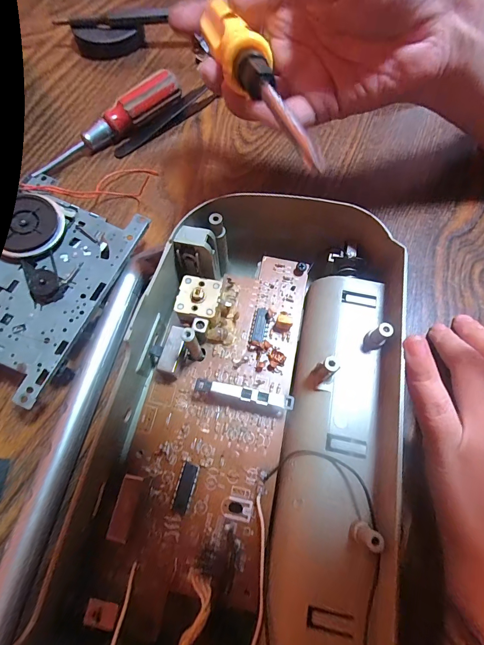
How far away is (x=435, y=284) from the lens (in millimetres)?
211

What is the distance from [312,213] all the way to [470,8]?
0.361 feet

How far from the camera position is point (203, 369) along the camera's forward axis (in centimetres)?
16.4

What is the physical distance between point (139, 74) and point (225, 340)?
0.260 metres

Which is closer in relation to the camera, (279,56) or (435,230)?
(279,56)

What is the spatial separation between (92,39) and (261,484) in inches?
14.51

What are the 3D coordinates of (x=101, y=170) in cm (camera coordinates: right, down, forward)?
(-10.4, -11.3, 24.0)

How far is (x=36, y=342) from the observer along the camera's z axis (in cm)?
17.0

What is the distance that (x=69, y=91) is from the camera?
0.894 feet

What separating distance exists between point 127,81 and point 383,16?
0.219m

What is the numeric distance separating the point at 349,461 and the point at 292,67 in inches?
7.78

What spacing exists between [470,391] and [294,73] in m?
0.183

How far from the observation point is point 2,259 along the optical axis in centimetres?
18.2

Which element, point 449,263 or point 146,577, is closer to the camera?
point 146,577

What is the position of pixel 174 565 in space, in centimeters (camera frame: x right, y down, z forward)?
(-2.7, 9.9, 13.2)

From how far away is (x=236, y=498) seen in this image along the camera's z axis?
0.143 meters

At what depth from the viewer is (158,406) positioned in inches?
6.19

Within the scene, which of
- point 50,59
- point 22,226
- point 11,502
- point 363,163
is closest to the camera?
point 11,502

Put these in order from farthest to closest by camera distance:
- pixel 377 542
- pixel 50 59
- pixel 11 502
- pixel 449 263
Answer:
pixel 50 59, pixel 449 263, pixel 11 502, pixel 377 542

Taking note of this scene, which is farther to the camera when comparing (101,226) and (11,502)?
(101,226)

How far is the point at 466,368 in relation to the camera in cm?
15.6

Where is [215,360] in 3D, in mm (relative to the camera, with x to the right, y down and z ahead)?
(-13, 19, 166)

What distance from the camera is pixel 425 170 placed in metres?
0.251
